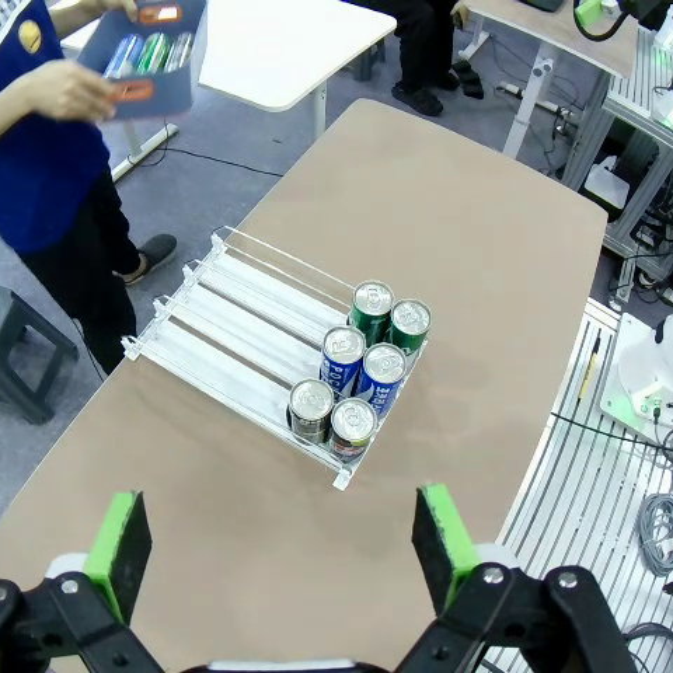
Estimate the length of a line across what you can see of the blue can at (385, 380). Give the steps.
Physical size ≈ 4.7 cm
Edges: (360, 372), (399, 385)
Size in the image = √((399 − 360)² + (385 − 372)²) = 41 px
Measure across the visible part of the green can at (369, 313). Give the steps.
Physical size ≈ 4.8 cm
Edges: (350, 309), (389, 317)
Size in the image = √((389 − 350)² + (317 − 309)²) = 40 px
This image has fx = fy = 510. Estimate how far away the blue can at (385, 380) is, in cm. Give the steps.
Depth = focal length × physical size ÷ size in the image = 510 × 4.7 ÷ 41 = 58.5 cm
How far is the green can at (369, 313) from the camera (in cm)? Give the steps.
Depth = focal length × physical size ÷ size in the image = 510 × 4.8 ÷ 40 = 61.2 cm
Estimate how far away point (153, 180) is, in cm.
219.1
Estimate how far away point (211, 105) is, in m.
2.40
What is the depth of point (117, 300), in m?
1.20
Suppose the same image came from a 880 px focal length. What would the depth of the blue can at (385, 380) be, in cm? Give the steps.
Depth = focal length × physical size ÷ size in the image = 880 × 4.7 ÷ 41 = 100.9 cm
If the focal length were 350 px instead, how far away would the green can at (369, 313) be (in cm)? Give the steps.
Depth = focal length × physical size ÷ size in the image = 350 × 4.8 ÷ 40 = 42.0 cm
